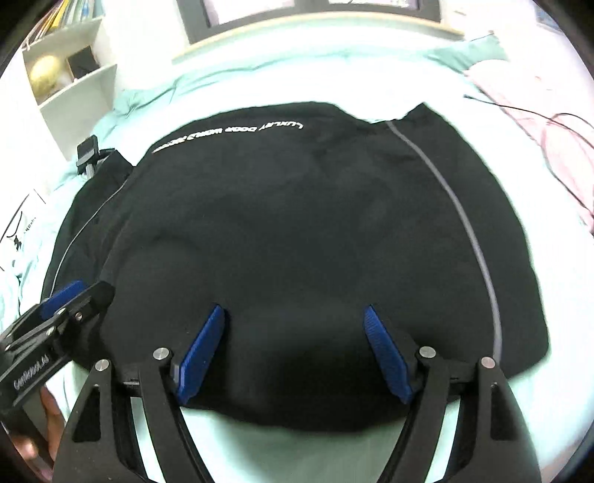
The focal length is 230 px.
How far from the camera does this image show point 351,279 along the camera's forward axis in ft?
0.37

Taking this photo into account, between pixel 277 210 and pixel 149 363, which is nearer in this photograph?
pixel 149 363

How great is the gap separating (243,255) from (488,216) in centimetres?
17.5

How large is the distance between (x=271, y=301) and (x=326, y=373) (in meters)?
0.04

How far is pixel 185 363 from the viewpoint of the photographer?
62 mm

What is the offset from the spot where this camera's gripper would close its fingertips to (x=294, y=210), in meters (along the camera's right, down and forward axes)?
(-0.001, -0.057, 0.003)

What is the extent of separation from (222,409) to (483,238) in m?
0.18

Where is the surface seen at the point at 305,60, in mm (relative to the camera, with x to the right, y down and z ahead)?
(42, -741, 677)

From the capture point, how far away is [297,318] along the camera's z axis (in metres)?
0.10

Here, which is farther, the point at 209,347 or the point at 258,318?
the point at 258,318

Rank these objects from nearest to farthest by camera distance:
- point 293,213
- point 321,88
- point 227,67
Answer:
point 293,213, point 321,88, point 227,67

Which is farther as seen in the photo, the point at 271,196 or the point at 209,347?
the point at 271,196

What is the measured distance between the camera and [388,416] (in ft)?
0.26

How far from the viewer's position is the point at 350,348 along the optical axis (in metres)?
0.10

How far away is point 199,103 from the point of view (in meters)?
0.59

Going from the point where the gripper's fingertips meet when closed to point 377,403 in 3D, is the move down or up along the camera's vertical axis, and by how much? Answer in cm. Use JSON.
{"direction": "down", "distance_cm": 3.7}

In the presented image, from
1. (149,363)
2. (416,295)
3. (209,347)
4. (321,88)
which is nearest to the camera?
(149,363)

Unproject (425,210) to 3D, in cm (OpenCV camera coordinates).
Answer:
(8.6, -2.4, 13.2)

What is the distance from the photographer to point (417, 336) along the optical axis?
0.10 metres

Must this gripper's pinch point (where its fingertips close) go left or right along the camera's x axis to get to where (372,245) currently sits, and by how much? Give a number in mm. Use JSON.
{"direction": "right", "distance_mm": 43}

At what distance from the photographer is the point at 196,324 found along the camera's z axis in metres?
0.08

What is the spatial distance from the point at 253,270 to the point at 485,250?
0.14 m

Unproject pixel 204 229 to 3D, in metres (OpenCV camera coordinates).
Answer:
(-0.056, -0.011, 0.131)

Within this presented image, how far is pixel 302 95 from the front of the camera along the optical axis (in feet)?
1.63

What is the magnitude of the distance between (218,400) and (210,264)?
0.07m

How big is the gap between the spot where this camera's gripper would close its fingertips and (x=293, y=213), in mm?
56

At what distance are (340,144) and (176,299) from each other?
0.16 m
